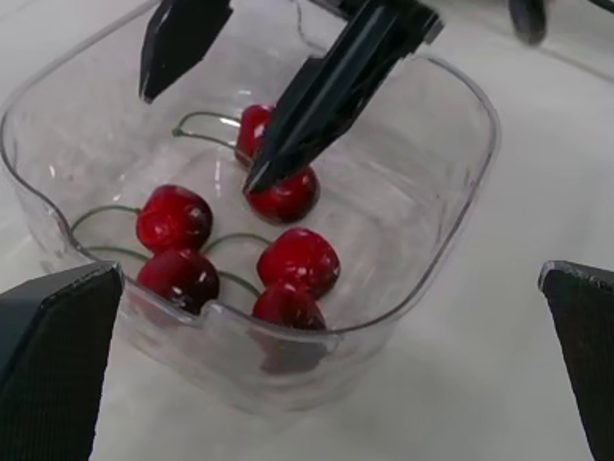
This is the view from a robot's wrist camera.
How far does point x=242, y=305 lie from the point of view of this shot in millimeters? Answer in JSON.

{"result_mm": 250}

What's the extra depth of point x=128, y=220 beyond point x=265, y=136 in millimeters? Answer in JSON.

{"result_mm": 54}

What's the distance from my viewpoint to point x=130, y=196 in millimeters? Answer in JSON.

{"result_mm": 275}

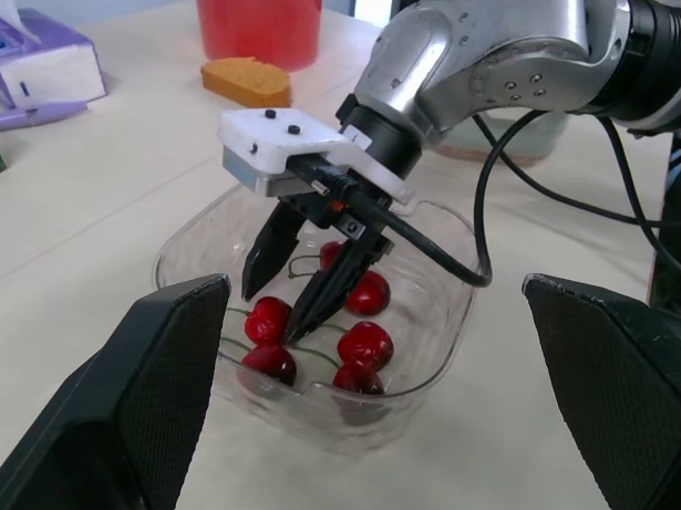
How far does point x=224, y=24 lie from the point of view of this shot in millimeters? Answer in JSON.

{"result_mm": 525}

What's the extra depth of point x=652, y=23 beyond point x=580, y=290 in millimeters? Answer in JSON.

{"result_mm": 120}

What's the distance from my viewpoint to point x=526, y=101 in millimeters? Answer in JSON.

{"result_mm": 214}

